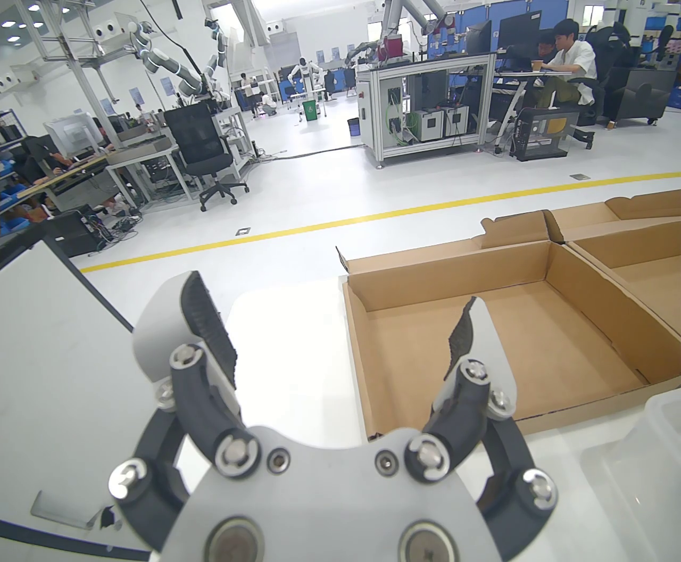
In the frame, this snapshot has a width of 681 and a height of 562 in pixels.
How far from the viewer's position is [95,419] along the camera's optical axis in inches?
15.34

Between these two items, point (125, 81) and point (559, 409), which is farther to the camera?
point (125, 81)

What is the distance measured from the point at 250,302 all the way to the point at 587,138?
12.723 feet

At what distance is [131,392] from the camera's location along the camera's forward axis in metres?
0.484

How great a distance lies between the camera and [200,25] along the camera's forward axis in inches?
147.48

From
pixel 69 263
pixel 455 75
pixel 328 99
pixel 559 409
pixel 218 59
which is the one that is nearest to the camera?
pixel 559 409

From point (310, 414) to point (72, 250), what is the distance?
12.146 feet

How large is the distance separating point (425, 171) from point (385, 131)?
662mm

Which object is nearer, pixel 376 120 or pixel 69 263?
pixel 69 263

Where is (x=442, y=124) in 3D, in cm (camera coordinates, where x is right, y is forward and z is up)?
(121.4, 271.1, 176.2)

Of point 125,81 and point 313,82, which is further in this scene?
point 313,82

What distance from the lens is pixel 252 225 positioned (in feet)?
7.842

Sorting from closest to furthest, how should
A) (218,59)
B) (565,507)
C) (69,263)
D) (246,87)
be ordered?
(565,507) → (69,263) → (218,59) → (246,87)

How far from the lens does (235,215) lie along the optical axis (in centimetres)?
263.1

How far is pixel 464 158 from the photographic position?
271.5cm

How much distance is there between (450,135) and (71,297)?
3444 millimetres

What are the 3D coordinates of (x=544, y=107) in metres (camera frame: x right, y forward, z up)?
(2.140, 2.376, 1.798)

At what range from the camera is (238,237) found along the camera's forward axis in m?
2.266

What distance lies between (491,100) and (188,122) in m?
3.294

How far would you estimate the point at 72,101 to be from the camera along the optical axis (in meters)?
3.334

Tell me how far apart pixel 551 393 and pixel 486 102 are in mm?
3446

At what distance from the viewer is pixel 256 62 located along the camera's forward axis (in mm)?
5132

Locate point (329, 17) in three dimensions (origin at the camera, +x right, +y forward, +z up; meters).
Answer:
(-0.059, 4.385, 4.936)
